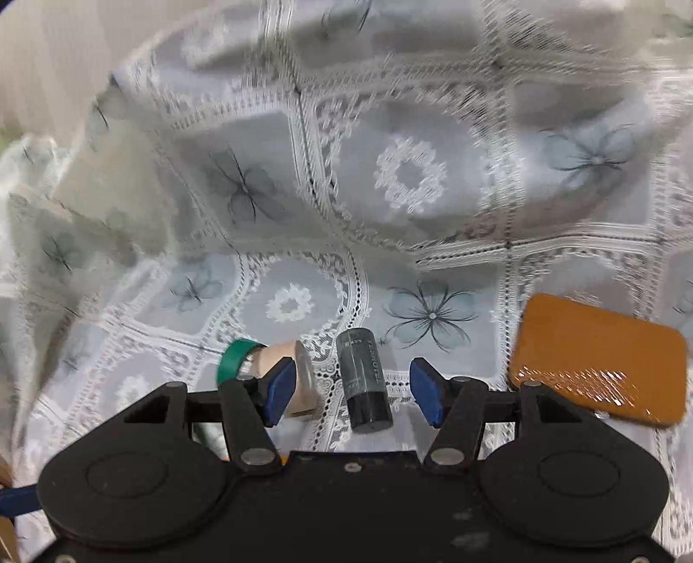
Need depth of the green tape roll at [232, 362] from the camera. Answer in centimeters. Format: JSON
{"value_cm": 20.5}
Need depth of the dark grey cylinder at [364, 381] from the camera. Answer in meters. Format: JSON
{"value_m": 0.199}
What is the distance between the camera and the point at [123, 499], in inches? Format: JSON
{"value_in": 1.4}
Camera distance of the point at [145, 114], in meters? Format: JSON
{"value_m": 0.193}
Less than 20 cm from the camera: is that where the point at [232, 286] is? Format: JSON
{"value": false}
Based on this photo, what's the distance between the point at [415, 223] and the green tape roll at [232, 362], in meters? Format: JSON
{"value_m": 0.152}
